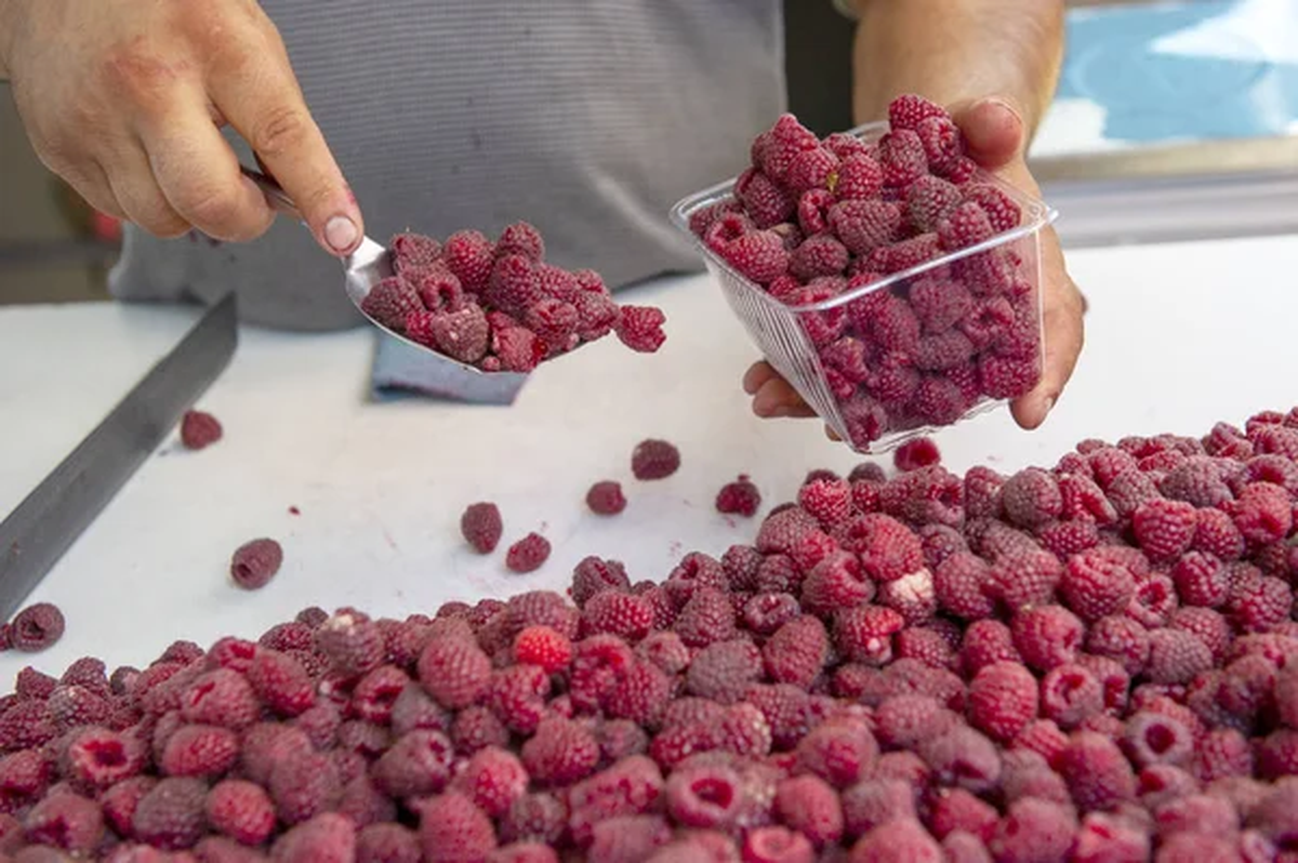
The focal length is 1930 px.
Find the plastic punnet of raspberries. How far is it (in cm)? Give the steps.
Pixel: (898, 239)
Endpoints: (769, 130), (998, 399)
Apparent span = sqrt((998 - 769)**2 + (399 - 130)**2) = 353 px
Physical span ~ 12.6 cm
Depth = focal length * physical span / apparent span = 1930 * 12.6 / 353 = 68.9 cm
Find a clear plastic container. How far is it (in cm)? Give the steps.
Pixel: (857, 332)
Endpoints: (749, 332), (1039, 327)
Apparent span = sqrt((1039 - 749)**2 + (332 - 327)**2) = 290 px
Physical span ~ 10.3 cm
Depth = focal length * physical span / apparent span = 1930 * 10.3 / 290 = 68.5 cm
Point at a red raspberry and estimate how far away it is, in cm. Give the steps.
Pixel: (1002, 699)
Endpoints: (996, 738), (1009, 662)
Apparent span = sqrt((1009 - 996)**2 + (738 - 662)**2) = 77 px
Physical span ~ 2.2 cm
Depth = focal length * physical span / apparent span = 1930 * 2.2 / 77 = 55.1 cm
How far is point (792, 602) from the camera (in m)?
0.608
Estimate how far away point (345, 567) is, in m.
0.774
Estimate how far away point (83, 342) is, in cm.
97.4
